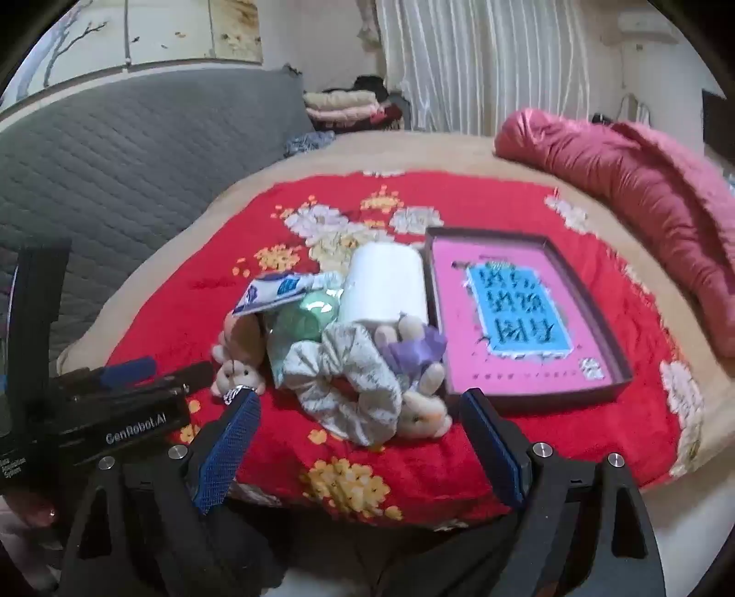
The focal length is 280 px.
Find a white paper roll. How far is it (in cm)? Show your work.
Pixel: (384, 284)
Opposite edges: (344, 290), (424, 281)
Apparent span = sqrt((424 - 344)^2 + (290 - 281)^2) = 81 px
Actual span ≈ 8.3 cm
Depth = focal length * actual span / apparent span = 280 * 8.3 / 81 = 28.7 cm
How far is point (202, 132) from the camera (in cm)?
74.5
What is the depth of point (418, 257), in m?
0.32
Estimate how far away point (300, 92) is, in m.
1.45
